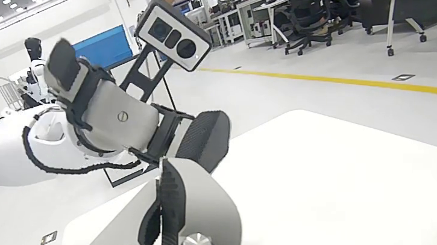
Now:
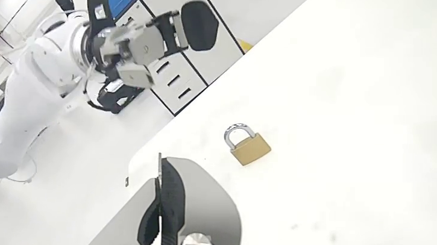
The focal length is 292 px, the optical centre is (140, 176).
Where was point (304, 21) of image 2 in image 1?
[268, 138]
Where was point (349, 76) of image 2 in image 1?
[318, 201]
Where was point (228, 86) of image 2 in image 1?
hidden
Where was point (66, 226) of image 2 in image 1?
out of view
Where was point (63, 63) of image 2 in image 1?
moved
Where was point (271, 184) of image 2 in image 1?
out of view
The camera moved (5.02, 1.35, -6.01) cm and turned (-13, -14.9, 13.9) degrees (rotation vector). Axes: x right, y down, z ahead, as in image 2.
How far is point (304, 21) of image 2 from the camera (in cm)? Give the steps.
In image 1: (268, 138)
Lens distortion: too large to triangulate
Depth by eye: about 51.5 cm
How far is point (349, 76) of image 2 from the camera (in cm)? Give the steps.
In image 1: (318, 201)
Lens distortion: too large to triangulate
Depth by eye: about 35.1 cm
